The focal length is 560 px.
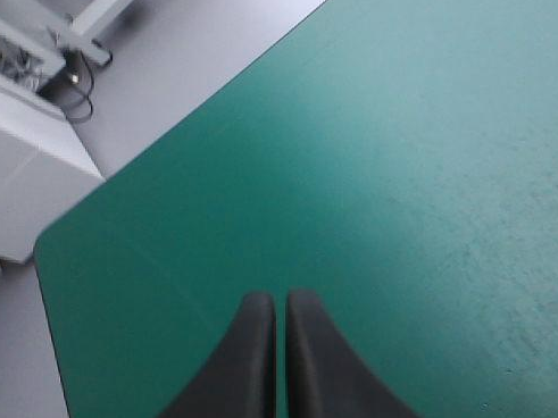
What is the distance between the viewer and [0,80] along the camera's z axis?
5.776ft

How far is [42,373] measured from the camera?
5.509ft

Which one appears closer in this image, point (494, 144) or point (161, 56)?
point (494, 144)

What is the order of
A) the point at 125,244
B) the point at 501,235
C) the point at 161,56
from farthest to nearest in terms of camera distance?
the point at 161,56
the point at 125,244
the point at 501,235

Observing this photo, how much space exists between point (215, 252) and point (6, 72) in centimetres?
173.4

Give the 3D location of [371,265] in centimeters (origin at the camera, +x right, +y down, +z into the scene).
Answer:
(7.9, 4.8, 48.6)

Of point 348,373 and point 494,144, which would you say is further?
point 494,144

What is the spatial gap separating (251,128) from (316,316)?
505 mm

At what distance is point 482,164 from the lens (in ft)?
1.54

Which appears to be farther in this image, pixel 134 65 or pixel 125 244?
pixel 134 65

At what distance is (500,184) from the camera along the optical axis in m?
0.46

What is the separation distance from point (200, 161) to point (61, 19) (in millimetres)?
1559

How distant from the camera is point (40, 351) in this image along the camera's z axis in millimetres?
1714

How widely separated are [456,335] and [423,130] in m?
0.18

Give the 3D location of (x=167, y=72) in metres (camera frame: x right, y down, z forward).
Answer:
(-0.372, -0.459, 1.858)

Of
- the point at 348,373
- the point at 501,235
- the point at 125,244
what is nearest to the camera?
the point at 348,373

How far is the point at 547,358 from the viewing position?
0.41m

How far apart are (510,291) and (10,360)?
1.71 m

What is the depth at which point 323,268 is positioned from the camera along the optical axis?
0.51 metres

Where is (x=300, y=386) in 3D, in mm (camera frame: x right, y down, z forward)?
(3, 27, 88)

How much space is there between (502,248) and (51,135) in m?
1.52

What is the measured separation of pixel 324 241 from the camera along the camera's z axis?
0.51 meters

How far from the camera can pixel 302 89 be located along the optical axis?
58.2 centimetres
